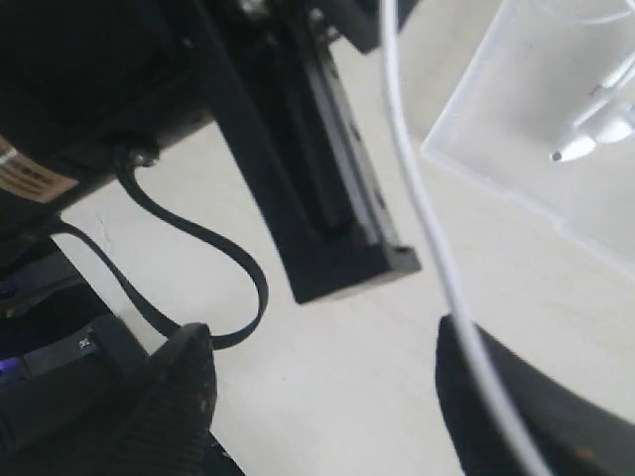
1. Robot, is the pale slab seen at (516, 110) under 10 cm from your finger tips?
no
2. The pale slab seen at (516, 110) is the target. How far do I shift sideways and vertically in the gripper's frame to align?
right by 8.7 cm, up by 4.3 cm
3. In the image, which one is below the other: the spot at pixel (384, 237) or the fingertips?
the fingertips
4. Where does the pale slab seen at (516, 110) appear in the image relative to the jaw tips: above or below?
above
